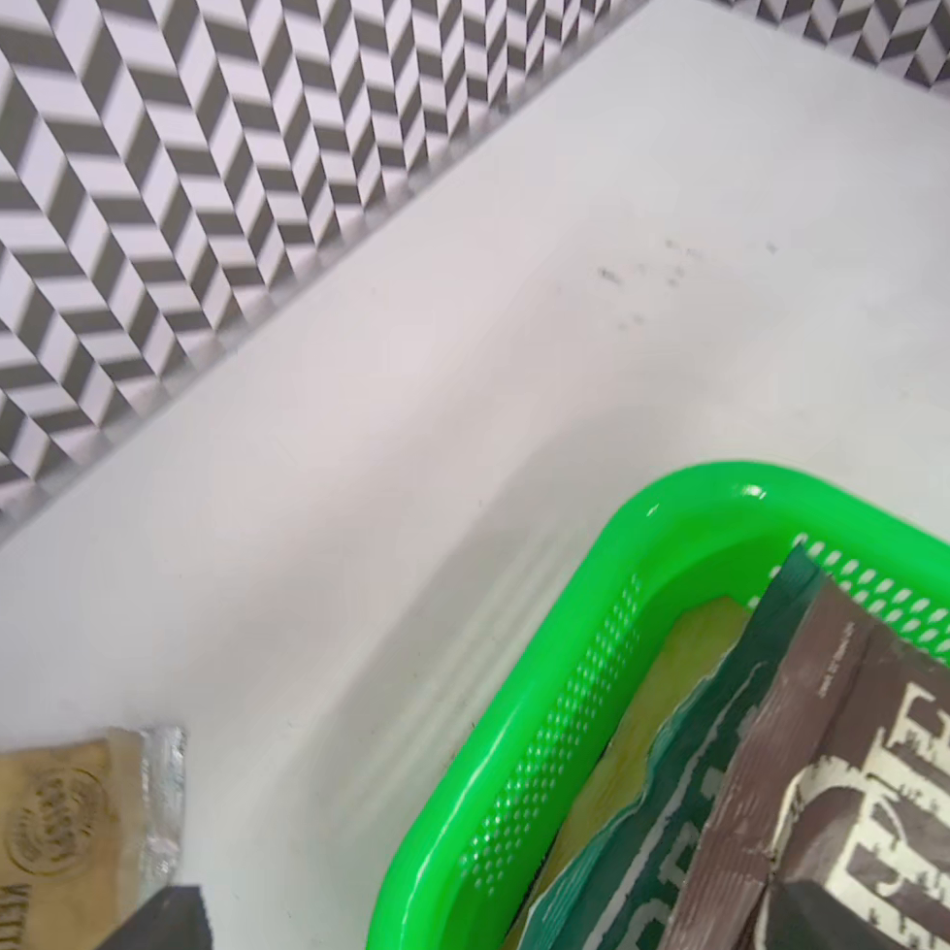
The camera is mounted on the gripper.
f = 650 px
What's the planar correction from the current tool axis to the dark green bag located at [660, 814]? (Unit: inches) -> Right: 2.9 in and down: 4.0 in.
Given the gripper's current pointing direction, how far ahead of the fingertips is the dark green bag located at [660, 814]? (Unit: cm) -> 10.0 cm.
